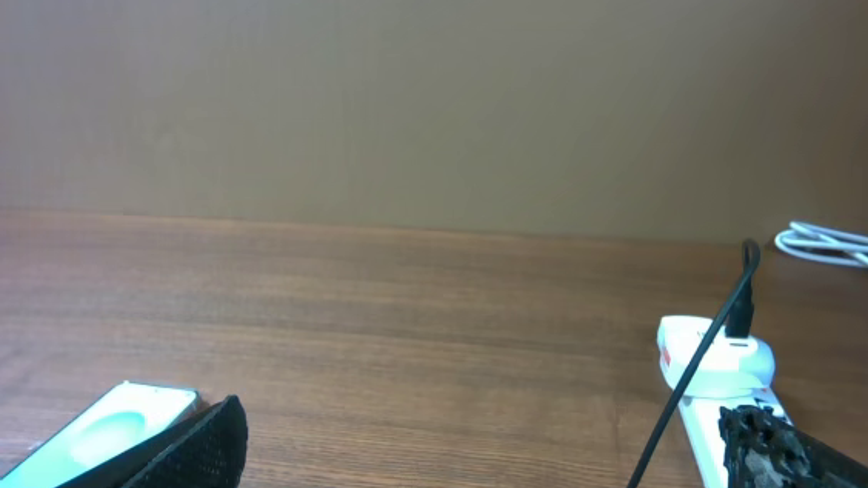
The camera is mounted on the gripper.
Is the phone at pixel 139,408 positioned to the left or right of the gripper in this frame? left
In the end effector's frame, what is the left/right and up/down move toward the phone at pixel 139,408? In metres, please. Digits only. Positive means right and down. [-0.242, 0.174]
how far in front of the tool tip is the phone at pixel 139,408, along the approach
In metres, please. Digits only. 0.190
